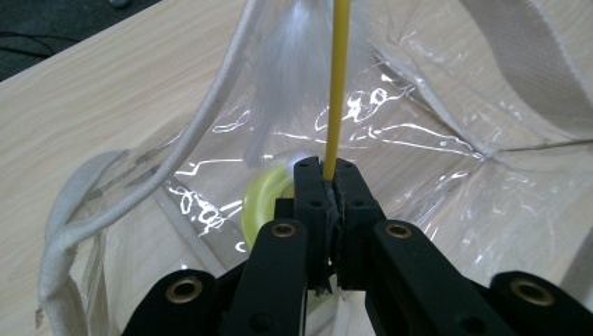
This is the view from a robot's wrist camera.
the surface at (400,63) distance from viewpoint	29.5 cm
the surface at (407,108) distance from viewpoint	28.6 cm
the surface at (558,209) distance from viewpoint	25.9 cm
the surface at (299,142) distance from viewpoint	27.6 cm
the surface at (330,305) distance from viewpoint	22.3 cm
